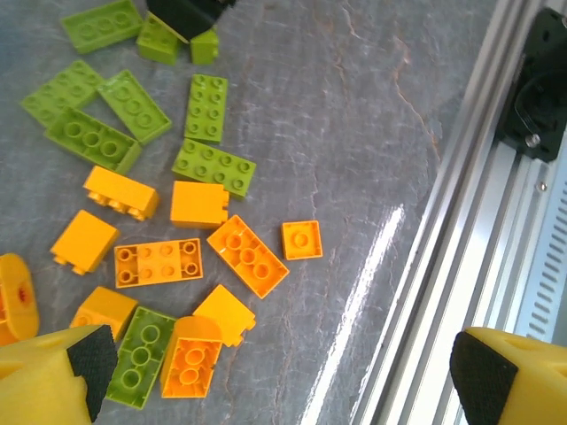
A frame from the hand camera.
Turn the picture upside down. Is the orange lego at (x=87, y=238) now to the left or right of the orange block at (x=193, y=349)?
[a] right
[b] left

a

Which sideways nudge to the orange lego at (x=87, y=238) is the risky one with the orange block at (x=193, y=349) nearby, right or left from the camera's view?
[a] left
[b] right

b

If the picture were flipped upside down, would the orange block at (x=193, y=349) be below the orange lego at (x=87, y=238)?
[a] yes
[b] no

b

